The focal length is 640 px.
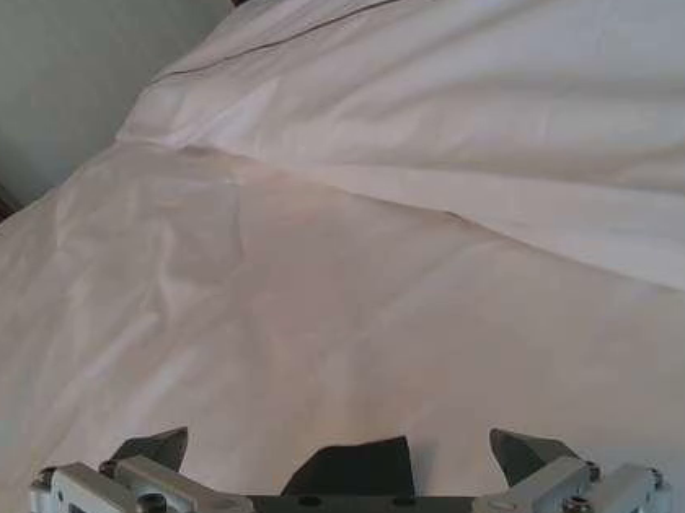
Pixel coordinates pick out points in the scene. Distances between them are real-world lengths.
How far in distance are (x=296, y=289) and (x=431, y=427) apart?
171 mm

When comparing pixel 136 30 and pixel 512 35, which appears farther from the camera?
pixel 136 30

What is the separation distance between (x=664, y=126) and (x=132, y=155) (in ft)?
3.26

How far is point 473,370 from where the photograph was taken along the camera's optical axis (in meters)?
0.29

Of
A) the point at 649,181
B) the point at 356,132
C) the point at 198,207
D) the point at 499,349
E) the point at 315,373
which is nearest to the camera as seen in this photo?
the point at 649,181

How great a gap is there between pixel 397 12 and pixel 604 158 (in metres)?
0.28

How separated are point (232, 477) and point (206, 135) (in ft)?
2.04

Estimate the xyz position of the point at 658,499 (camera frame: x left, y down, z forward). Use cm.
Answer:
(-7.0, 5.4, 14.2)

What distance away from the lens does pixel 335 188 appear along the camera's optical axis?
22.00 inches

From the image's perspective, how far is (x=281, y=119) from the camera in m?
0.58

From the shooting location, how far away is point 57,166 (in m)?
3.24

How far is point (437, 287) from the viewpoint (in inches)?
14.12

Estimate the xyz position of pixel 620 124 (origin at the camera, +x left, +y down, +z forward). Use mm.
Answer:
(-116, -55, 275)

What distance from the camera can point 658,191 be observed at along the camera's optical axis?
0.24m

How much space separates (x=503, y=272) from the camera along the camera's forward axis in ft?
1.11

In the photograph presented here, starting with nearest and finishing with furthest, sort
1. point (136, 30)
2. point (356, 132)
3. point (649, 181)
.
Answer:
point (649, 181), point (356, 132), point (136, 30)

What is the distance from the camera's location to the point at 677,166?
23.8 centimetres

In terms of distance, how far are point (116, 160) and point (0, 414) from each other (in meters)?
0.68

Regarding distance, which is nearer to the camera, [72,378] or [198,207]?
[72,378]

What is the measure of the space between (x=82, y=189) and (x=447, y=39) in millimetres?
852

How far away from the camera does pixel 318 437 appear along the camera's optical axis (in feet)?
1.01

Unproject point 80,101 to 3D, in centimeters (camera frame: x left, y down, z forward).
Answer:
(133.4, -78.7, 323.4)

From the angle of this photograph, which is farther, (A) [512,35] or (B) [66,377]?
(B) [66,377]
